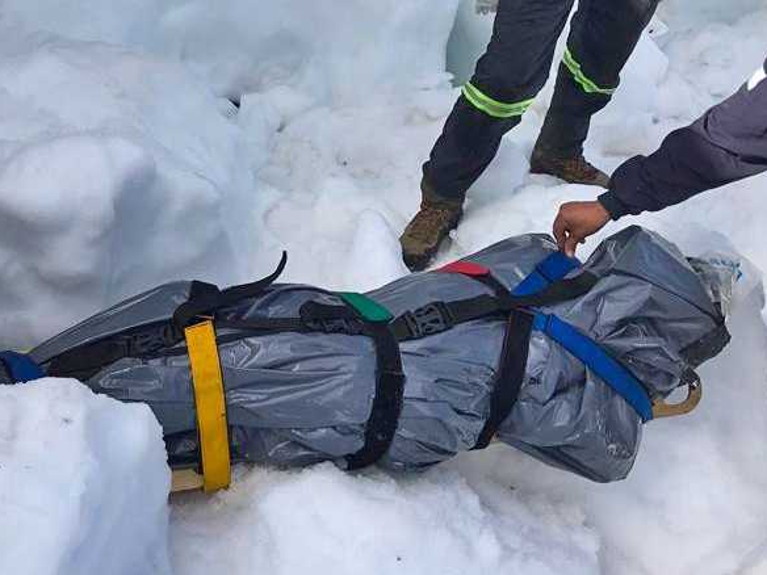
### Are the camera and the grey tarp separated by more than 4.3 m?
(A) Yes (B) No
(B)

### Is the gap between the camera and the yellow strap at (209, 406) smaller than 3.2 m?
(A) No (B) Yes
(B)

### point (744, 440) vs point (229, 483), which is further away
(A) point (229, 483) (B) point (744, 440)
(B)

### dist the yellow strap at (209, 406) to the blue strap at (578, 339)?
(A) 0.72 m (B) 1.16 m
(A)

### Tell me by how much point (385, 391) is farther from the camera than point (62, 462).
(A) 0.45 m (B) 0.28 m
(A)

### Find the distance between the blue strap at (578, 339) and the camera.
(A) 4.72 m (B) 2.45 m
(B)

